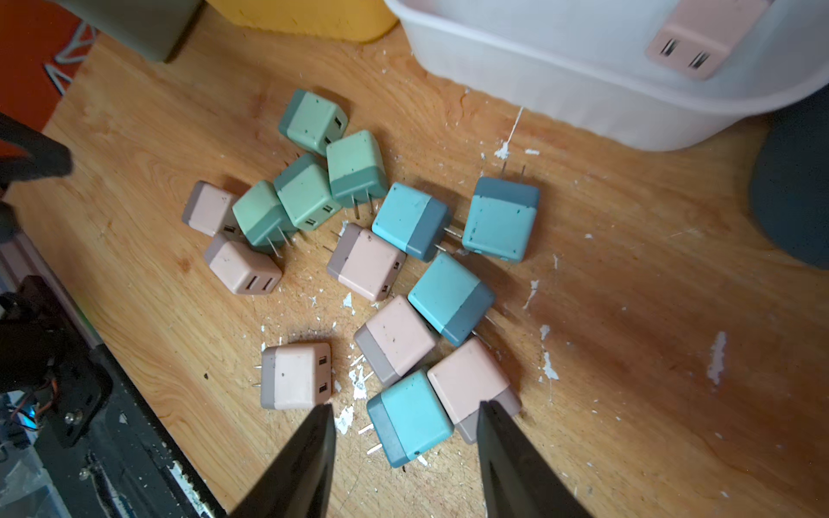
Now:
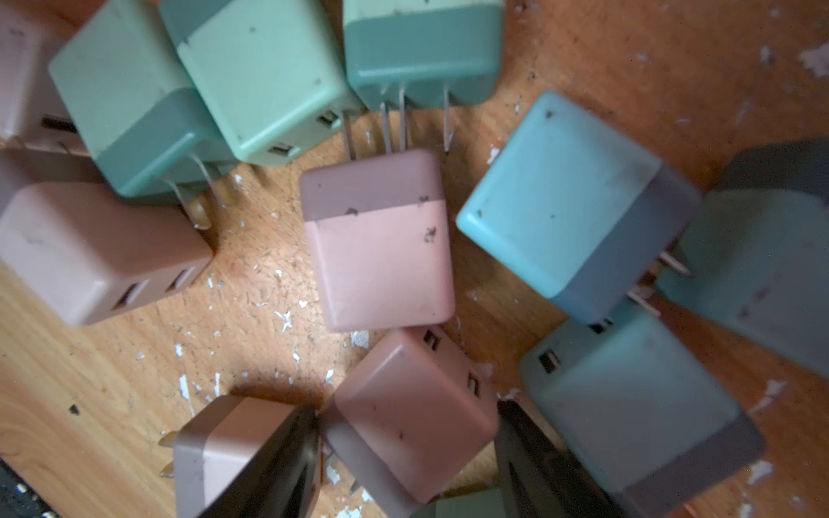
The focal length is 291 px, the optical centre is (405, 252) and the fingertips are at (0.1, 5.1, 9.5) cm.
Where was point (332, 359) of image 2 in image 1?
[335, 316]
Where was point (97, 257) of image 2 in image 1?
[246, 263]
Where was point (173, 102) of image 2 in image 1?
[274, 209]
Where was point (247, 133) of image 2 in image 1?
[297, 216]
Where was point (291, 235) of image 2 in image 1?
[315, 259]
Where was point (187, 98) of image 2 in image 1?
[279, 207]
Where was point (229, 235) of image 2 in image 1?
[289, 265]
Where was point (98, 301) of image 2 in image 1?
[243, 280]
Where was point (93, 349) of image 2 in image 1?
[221, 337]
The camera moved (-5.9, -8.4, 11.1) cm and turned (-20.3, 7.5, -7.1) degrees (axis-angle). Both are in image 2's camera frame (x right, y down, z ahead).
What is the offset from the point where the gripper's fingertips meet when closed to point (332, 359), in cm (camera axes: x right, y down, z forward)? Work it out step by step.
Match in image 1: (335, 316)
Lens distortion: small
Corrected for the turn = (335, 316) rotated by (20.3, -7.5, 7.1) degrees = (293, 200)
Parallax in y = 200 - 359 = -159 px
Pixels from centre = 200 - 252 = -52 px
Depth = (focal length * move down - pixels from centre * move ahead) / parallax = (291 * (-8.4) - (-52) * 11.1) / (-159) = (-2444.4 - (-577.2)) / (-159) = -1867.2 / (-159) = 11.7 cm
Right of the camera ≈ -2.9 cm
Down from the camera ≈ 4.0 cm
Offset = (right, down, depth) - fingertips = (-2.9, 4.0, 11.7) - (0.1, 5.1, 9.5) = (-3.0, -1.1, 2.2) cm
Between the fingers? no
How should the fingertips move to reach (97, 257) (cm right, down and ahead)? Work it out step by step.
Match in image 1: (246, 263)
Lens distortion: small
Corrected for the turn = (246, 263) rotated by (20.3, -7.5, 7.1) degrees = (186, 126)
Parallax in y = 126 - 257 = -131 px
Pixels from centre = 126 - 252 = -126 px
Depth = (focal length * move down - pixels from centre * move ahead) / parallax = (291 * (-8.4) - (-126) * 11.1) / (-131) = (-2444.4 - (-1398.6)) / (-131) = -1045.8 / (-131) = 8.0 cm
Right of the camera = (x - centre x) * depth / focal length = (97 - 405) * 8.0 / 291 = -8.5 cm
Down from the camera = (y - centre y) * depth / focal length = (257 - 252) * 8.0 / 291 = 0.1 cm
Offset = (right, down, depth) - fingertips = (-8.5, 0.1, 8.0) - (0.1, 5.1, 9.5) = (-8.6, -5.0, -1.5) cm
Between the fingers? no
